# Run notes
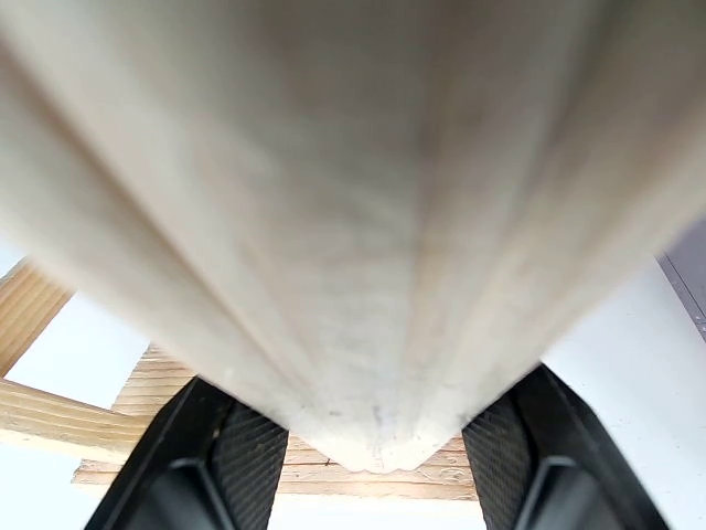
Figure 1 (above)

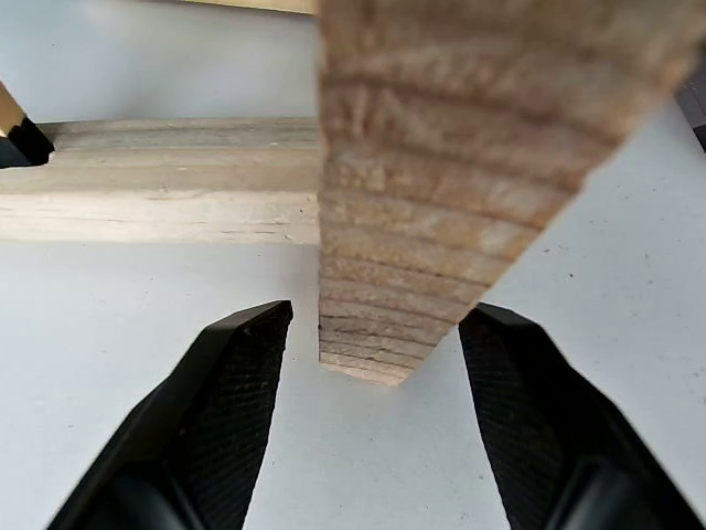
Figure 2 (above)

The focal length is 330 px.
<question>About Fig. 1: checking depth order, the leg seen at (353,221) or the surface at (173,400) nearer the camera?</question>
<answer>the leg seen at (353,221)</answer>
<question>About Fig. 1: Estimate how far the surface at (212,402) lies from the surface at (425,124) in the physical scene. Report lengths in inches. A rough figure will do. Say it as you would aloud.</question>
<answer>two inches</answer>
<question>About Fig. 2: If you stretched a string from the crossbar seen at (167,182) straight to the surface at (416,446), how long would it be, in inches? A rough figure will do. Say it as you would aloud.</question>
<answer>four inches</answer>
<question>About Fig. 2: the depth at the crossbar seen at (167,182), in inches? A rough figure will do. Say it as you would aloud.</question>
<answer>four inches</answer>
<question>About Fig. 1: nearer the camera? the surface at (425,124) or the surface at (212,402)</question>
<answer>the surface at (425,124)</answer>
